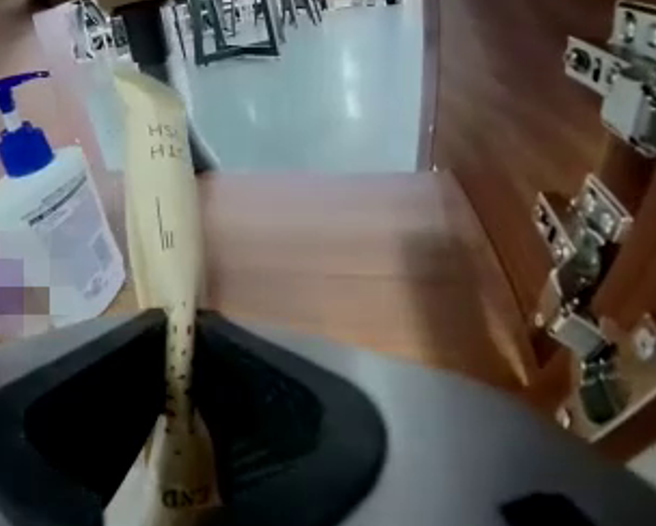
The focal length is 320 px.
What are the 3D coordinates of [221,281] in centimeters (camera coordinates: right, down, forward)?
(-7.5, 1.6, 23.5)

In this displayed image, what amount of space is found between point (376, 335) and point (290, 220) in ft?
0.40

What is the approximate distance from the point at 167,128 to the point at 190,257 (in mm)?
52

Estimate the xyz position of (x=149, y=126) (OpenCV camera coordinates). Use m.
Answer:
(-0.066, -0.051, 0.103)

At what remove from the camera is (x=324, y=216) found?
29.0 cm

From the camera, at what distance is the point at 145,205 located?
0.10m

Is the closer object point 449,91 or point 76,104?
point 449,91

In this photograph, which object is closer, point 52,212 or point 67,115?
point 52,212

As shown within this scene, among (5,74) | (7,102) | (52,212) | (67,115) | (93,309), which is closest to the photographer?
(7,102)

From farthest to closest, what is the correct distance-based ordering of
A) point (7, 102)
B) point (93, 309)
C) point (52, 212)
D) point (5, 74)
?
1. point (5, 74)
2. point (93, 309)
3. point (52, 212)
4. point (7, 102)

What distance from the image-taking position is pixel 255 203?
11.84 inches

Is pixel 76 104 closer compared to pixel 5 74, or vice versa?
pixel 5 74

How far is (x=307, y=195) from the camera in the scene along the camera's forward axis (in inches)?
12.28

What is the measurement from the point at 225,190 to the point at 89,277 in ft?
0.57

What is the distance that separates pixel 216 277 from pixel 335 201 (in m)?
0.13

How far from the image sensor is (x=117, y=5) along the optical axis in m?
0.15

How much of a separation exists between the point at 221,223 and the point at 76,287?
0.14m

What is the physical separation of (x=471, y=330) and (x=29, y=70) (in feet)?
1.91

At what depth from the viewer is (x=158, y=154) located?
0.340 feet

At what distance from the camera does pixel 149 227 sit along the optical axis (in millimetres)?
102

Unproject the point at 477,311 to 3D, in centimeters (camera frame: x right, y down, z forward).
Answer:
(9.5, 3.3, 22.4)

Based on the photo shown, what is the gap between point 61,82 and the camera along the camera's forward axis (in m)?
0.34

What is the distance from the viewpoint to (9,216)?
0.370ft
